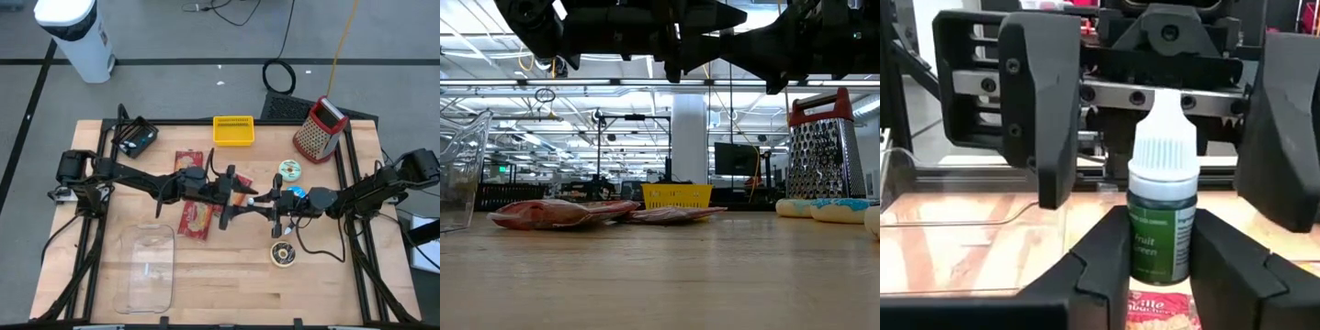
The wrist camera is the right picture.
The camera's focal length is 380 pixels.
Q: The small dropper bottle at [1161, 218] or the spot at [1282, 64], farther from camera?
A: The spot at [1282, 64]
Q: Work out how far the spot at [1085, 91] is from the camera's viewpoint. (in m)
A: Approx. 0.154 meters
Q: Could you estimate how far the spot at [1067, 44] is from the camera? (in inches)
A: Approx. 5.2 inches
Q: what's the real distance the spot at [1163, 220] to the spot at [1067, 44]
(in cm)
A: Approx. 7.5 centimeters
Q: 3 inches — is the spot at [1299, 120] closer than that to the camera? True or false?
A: False
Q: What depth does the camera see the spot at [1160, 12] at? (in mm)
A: Approx. 149 millimeters
